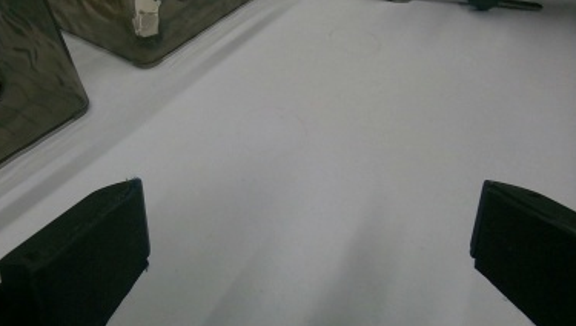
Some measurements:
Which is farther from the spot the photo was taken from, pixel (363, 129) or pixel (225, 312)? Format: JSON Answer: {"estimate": "pixel (363, 129)"}
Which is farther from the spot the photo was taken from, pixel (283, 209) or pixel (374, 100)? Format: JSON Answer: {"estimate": "pixel (374, 100)"}
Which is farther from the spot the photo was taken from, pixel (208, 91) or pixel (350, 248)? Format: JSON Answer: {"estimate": "pixel (208, 91)"}
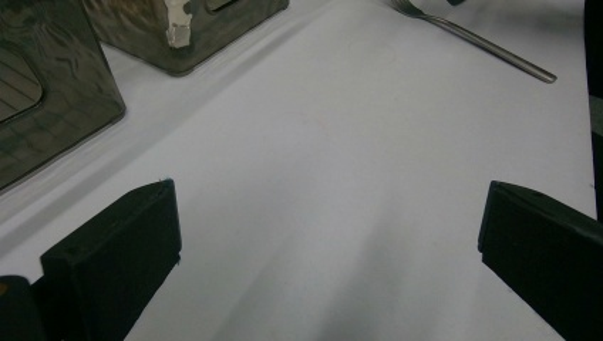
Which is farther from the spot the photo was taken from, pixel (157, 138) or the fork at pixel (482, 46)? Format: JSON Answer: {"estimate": "fork at pixel (482, 46)"}
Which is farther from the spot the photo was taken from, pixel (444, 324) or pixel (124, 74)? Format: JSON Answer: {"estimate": "pixel (124, 74)"}
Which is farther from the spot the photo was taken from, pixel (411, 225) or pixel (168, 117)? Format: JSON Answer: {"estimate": "pixel (168, 117)"}
